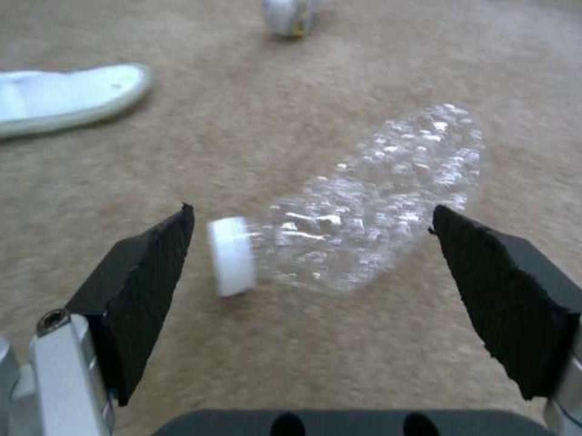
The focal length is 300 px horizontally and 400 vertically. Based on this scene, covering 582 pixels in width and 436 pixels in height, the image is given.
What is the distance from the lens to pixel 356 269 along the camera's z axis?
0.192 metres

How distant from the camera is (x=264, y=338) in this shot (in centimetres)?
17.2

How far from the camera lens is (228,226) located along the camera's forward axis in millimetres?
171

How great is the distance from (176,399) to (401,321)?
0.132m

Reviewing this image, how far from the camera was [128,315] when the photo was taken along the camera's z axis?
7.6 cm

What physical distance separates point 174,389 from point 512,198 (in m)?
0.272

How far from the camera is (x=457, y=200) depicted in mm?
218

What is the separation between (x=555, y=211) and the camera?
23.0 cm

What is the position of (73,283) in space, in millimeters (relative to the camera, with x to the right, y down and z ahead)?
(-145, 33, 191)

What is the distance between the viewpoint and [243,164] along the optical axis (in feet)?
0.882

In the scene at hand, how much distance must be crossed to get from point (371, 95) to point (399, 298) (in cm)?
21.8

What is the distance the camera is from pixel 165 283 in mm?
97

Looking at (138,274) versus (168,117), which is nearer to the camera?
(138,274)

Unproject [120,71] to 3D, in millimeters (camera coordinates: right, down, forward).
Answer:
(-195, -124, 330)

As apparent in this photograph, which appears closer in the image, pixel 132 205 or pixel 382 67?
pixel 132 205

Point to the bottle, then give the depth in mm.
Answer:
[364,206], 191 mm

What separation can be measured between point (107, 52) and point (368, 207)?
41.8 centimetres
